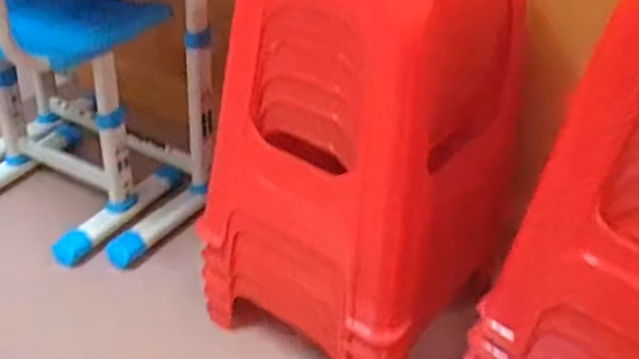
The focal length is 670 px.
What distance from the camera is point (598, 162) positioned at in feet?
2.203

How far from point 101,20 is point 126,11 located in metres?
0.049

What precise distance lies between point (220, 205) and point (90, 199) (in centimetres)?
51.9

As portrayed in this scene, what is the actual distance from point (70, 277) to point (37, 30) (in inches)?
18.57

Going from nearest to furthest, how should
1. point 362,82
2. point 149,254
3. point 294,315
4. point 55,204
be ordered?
point 362,82, point 294,315, point 149,254, point 55,204

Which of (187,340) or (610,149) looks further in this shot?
(187,340)

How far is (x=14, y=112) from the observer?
1322 millimetres

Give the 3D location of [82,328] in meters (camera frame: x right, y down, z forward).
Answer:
(-0.395, 0.248, 1.102)

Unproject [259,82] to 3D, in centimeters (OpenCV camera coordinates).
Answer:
(-8.1, -13.0, 88.2)

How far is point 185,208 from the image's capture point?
128.4cm

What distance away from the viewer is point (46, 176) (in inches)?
55.16

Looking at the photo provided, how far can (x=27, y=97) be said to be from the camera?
4.891 feet

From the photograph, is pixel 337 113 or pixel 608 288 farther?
pixel 337 113

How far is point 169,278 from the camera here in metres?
1.196

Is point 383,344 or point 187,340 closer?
point 383,344

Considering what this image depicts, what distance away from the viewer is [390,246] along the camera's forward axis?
2.830 feet

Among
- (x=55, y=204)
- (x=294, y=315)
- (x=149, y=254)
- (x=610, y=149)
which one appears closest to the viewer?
(x=610, y=149)

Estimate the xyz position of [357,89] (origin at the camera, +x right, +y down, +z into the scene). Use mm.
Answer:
(44, -107, 784)

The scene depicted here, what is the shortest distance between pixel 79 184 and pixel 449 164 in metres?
0.818

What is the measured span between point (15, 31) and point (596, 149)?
2.599ft

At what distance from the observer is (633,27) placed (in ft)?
2.048

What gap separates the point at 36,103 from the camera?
1.503 metres

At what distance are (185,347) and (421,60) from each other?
2.042 feet
